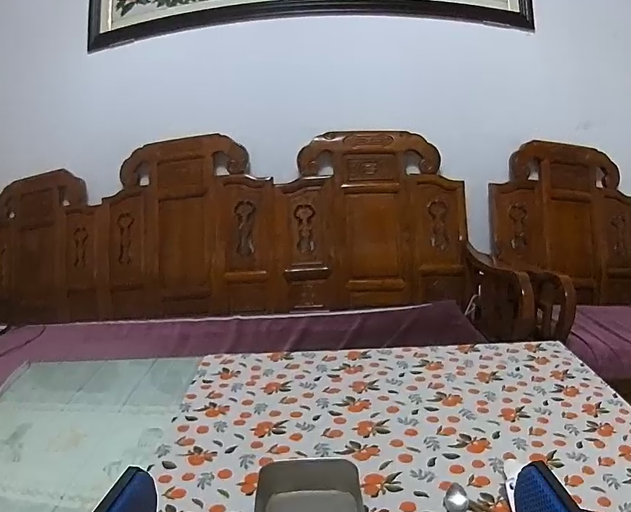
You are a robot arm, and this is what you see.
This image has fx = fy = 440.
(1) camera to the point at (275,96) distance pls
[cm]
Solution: Close to 162.8 cm.
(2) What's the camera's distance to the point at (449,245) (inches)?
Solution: The camera is 63.1 in from the point at (449,245).
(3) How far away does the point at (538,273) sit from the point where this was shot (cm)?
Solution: That's 114.7 cm.
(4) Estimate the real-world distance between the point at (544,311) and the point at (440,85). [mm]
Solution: I get 953 mm.
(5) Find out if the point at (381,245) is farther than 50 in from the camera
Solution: Yes.
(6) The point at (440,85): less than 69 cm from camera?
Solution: No.
